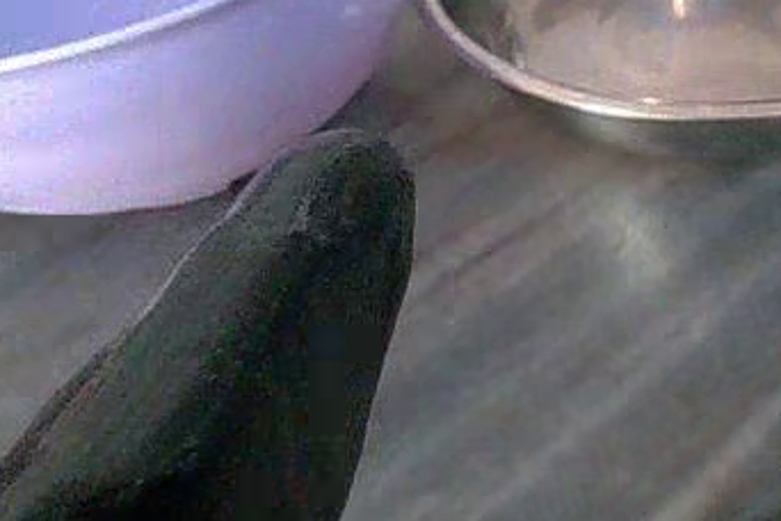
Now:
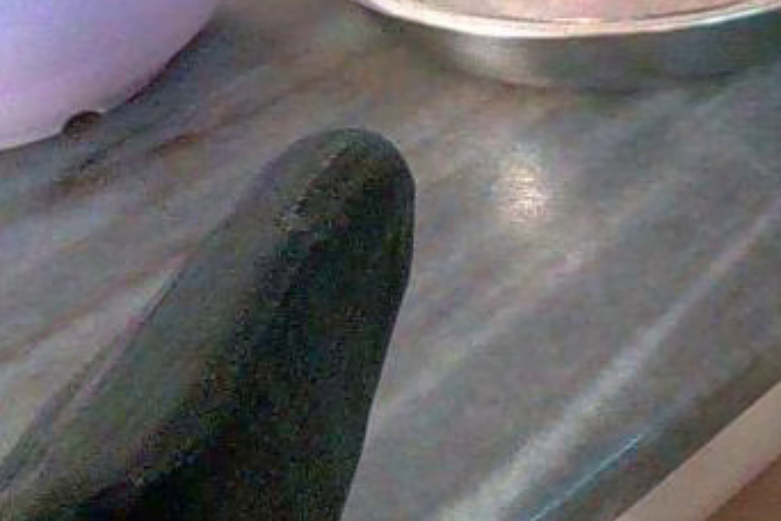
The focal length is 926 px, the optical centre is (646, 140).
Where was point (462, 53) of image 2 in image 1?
[586, 125]
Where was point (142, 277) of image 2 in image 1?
hidden
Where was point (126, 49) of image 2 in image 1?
[292, 121]
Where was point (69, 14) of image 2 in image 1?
[251, 95]
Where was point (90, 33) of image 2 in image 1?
[265, 109]
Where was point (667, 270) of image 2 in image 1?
out of view
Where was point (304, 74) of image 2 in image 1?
[441, 136]
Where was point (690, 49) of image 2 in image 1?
out of view
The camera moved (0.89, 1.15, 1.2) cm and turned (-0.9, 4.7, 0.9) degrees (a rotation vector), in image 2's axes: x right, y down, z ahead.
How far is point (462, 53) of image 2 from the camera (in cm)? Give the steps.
Match in image 1: (586, 125)
Lens distortion: small
Corrected for the turn = (586, 125) rotated by (0.9, -4.7, -0.9) degrees = (509, 112)
Disparity in y = 112 − 53 = 59 px
Pixels from centre = 112 − 140 = -28 px
Depth = (focal length × move down − pixels from centre × move ahead) ÷ disparity = (926 × 1.15 − (-28) × 1.2) ÷ 59 = (1064.9 − (-33.6)) ÷ 59 = 1098.5 ÷ 59 = 18.6 cm
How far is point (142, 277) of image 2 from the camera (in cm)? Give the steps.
Match in image 1: hidden, so can't triangulate
Depth by eye ≈ 16.5 cm
